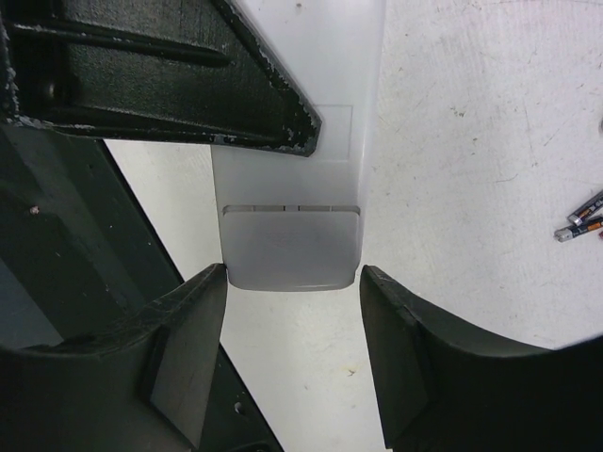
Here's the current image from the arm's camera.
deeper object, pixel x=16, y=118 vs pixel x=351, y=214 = pixel x=351, y=214
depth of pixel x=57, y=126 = 0.095 metres
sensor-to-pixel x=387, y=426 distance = 0.103 metres
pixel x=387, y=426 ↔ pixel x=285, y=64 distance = 0.106 metres
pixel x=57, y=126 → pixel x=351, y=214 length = 0.090 metres
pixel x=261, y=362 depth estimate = 0.368 metres
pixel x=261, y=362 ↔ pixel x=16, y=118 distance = 0.323 metres
